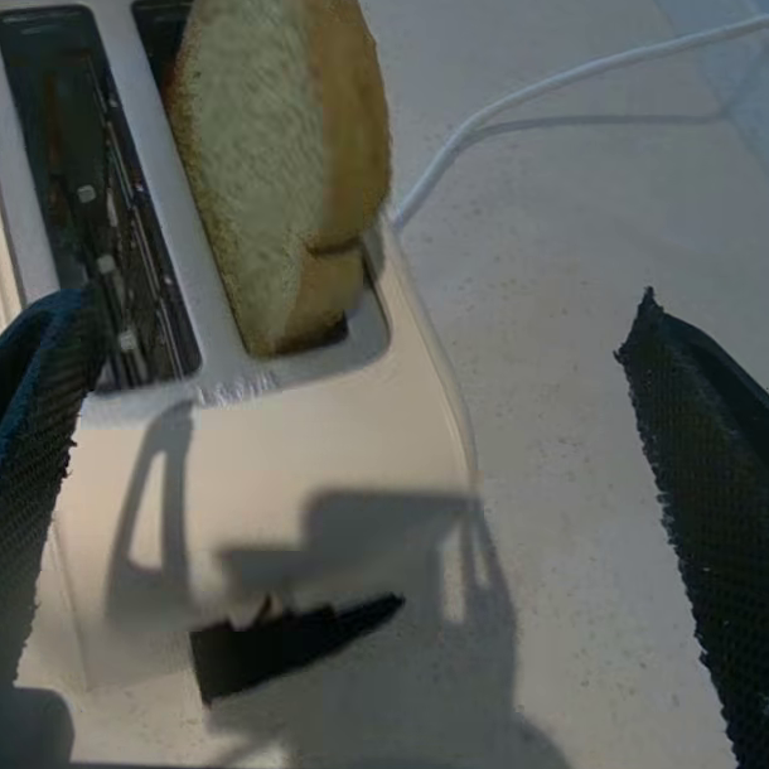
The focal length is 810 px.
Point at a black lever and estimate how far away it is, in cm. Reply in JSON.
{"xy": [283, 644], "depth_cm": 20.1}
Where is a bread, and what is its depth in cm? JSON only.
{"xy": [283, 132], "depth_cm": 18.7}
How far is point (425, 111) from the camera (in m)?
0.486
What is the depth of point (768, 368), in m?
0.466
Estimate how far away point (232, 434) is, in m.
0.200
